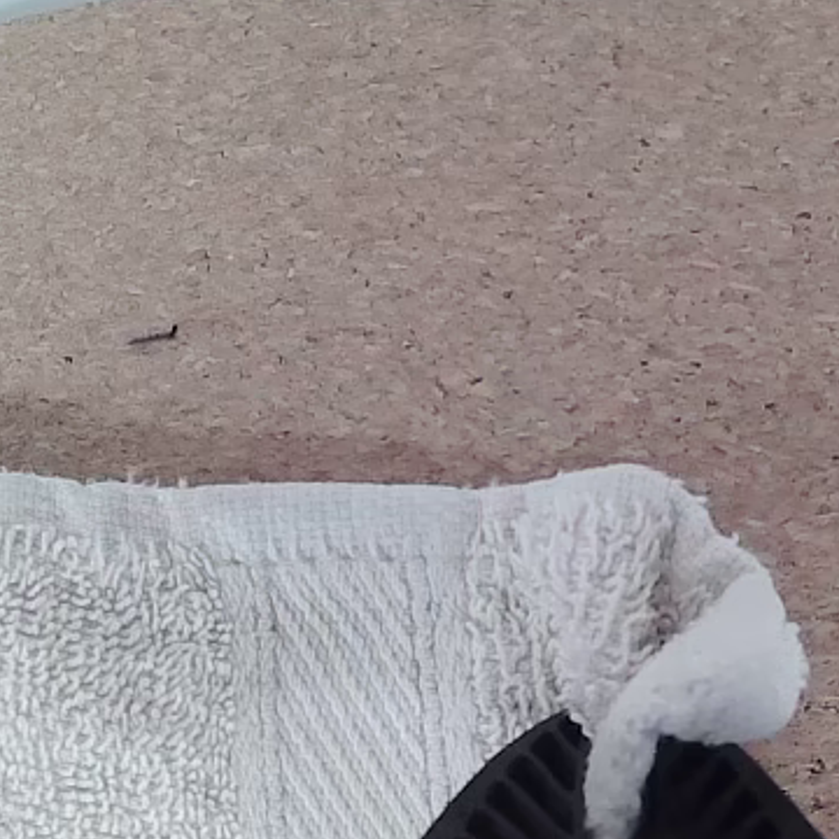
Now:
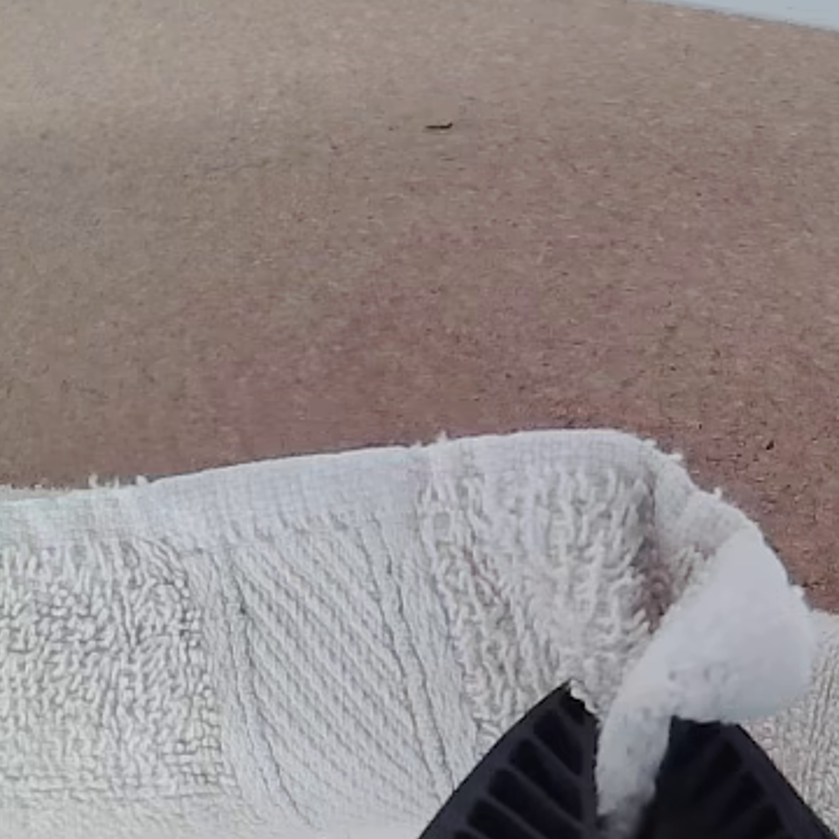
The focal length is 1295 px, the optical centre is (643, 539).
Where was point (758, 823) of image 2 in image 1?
on the gripper
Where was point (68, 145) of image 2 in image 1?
out of view
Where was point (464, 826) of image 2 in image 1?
on the gripper
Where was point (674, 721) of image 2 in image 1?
moved
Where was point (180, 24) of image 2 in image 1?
out of view
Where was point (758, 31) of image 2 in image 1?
out of view
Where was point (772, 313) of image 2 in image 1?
out of view
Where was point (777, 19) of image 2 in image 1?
out of view
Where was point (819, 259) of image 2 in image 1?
out of view
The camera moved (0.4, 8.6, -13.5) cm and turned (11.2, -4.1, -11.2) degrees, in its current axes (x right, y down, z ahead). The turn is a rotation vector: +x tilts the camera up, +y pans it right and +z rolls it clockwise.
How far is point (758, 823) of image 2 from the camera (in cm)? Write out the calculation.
Same point in image 1: it moves with the camera, so can't triangulate
Depth ~ 12.4 cm
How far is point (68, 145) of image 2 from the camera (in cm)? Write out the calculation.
Same point in image 1: out of view, so can't triangulate
Depth ~ 28.4 cm
